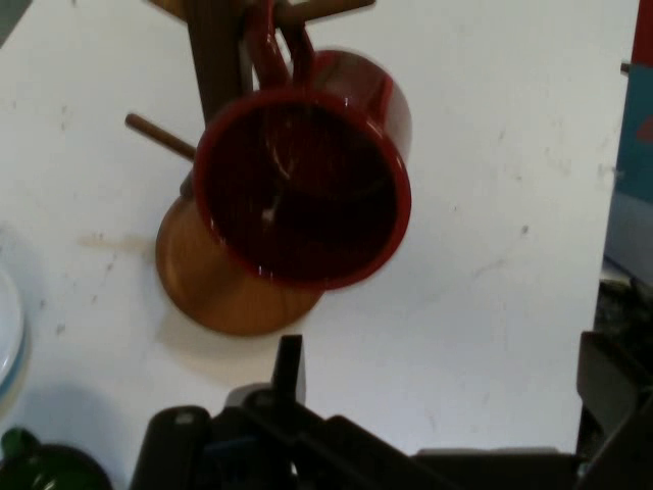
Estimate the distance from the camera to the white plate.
46.9cm
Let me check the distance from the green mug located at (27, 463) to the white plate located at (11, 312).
12.0cm
